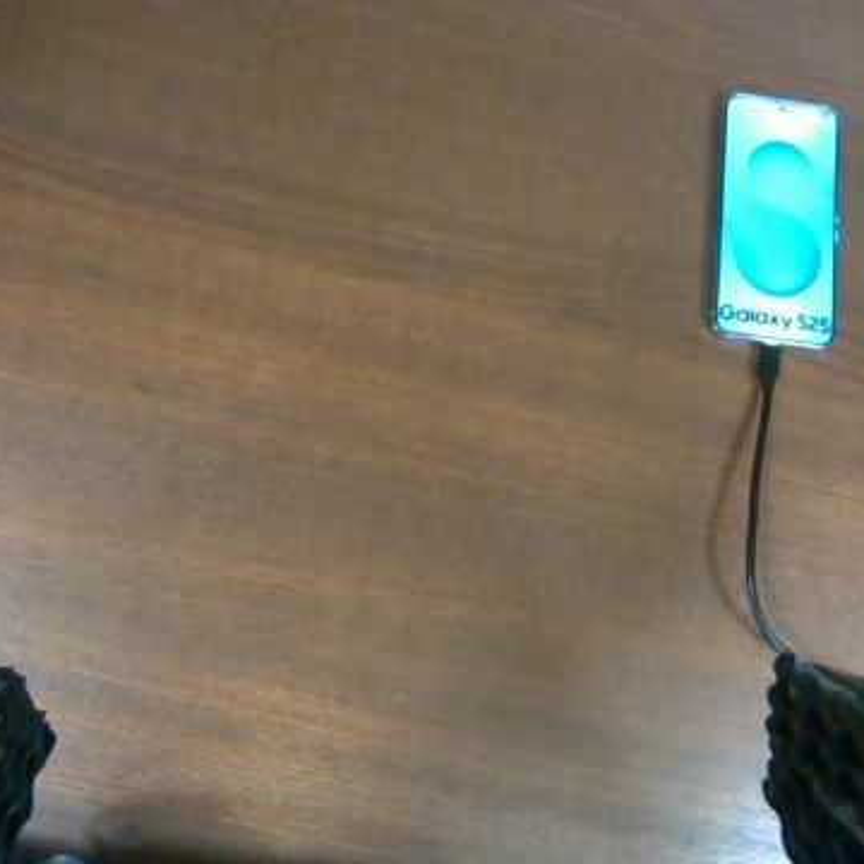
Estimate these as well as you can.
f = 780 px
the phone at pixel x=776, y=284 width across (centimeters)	7.0
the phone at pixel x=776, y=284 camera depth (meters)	0.437
